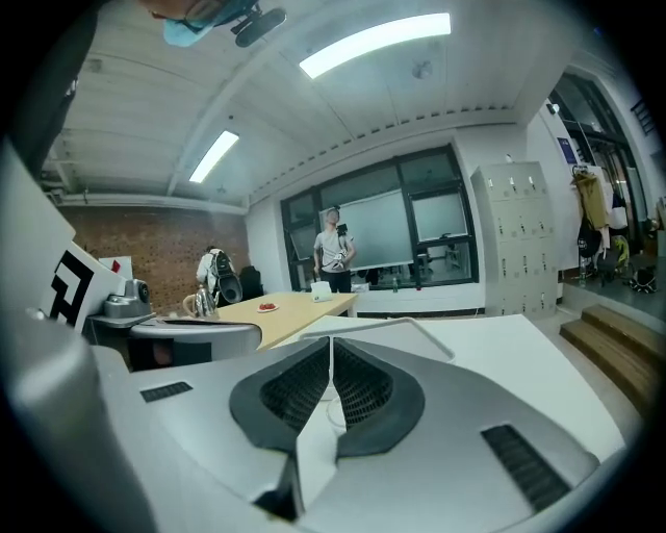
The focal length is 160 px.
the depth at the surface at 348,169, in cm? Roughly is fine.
249 centimeters
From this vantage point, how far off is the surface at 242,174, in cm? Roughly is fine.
243 centimeters
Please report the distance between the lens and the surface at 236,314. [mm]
907 millimeters
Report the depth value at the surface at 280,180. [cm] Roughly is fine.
284 centimeters
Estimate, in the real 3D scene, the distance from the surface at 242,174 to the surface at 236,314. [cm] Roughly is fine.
269 centimeters
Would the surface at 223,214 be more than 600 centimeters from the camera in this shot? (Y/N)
N
